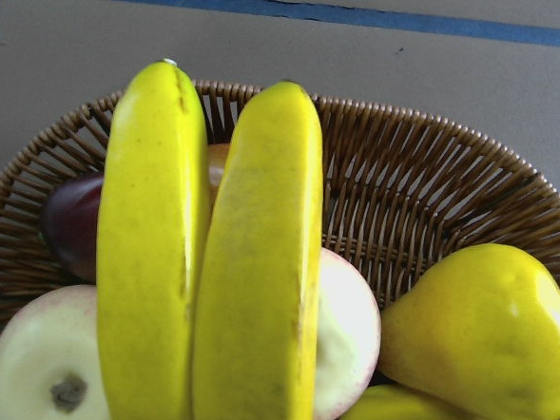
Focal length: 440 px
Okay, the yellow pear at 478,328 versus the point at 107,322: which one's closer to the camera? The point at 107,322.
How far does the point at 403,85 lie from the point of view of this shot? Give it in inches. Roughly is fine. 10 in.
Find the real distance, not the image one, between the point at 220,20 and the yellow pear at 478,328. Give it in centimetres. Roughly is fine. 21 cm.
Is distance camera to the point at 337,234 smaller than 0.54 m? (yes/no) Yes.
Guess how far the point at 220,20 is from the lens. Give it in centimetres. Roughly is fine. 25 cm.
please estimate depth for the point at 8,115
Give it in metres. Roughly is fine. 0.26 m.
